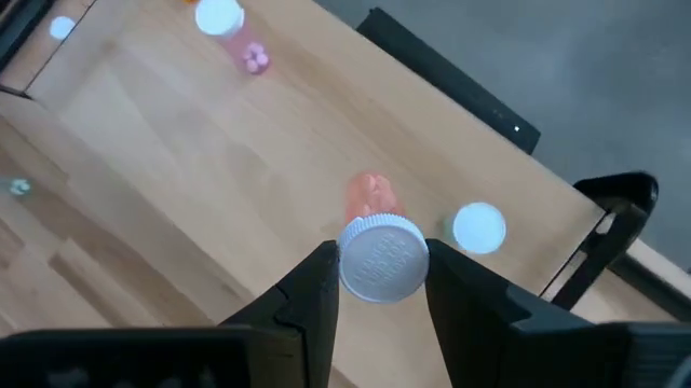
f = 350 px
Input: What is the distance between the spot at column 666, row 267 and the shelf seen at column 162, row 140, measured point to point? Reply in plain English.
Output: Around 478 mm, point to point.
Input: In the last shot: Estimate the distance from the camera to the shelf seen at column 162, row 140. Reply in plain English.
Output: I'd estimate 262 mm.
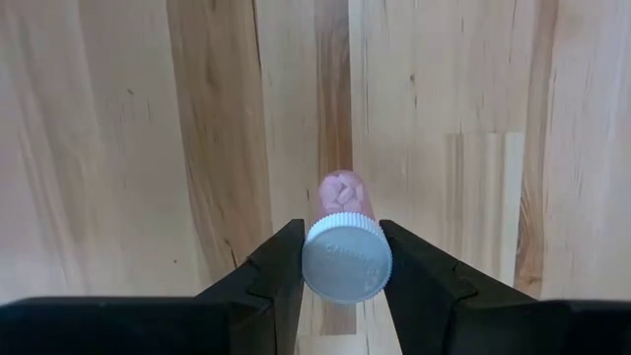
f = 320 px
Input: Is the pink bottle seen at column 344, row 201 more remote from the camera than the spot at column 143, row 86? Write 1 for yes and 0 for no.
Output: 0
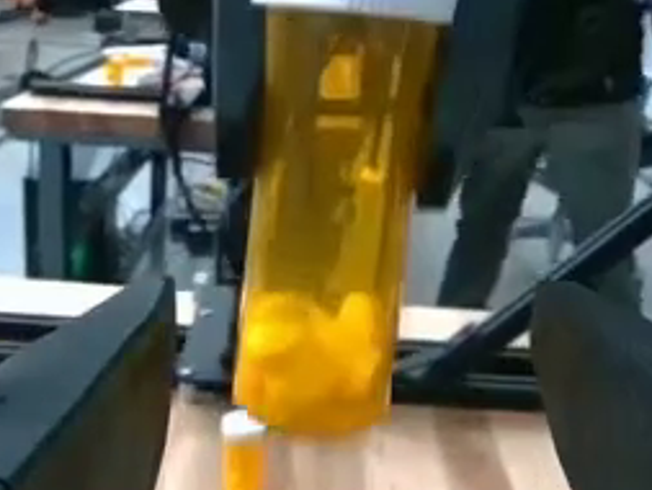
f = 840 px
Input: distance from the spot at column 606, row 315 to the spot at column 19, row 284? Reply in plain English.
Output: It comes to 791 mm.
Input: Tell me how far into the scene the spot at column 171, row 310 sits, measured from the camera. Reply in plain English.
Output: Close to 101 mm.
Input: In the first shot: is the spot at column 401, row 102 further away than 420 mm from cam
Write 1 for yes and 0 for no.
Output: 0
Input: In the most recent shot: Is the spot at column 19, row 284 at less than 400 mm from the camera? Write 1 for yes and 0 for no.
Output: 0
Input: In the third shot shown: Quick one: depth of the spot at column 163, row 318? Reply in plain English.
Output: The spot at column 163, row 318 sits about 95 mm away.
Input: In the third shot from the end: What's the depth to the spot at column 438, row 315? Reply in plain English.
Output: About 90 mm from the camera.
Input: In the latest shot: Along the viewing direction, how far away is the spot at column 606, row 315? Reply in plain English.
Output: Around 95 mm.
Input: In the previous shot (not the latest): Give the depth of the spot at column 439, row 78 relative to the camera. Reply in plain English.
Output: The camera is 157 mm from the spot at column 439, row 78.
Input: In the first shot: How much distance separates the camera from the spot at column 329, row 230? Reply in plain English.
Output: It's 244 mm away.
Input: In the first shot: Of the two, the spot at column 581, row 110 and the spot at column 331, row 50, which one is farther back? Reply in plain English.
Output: The spot at column 581, row 110, it's more distant.
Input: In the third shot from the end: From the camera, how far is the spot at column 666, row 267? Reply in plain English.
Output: Close to 345 mm.
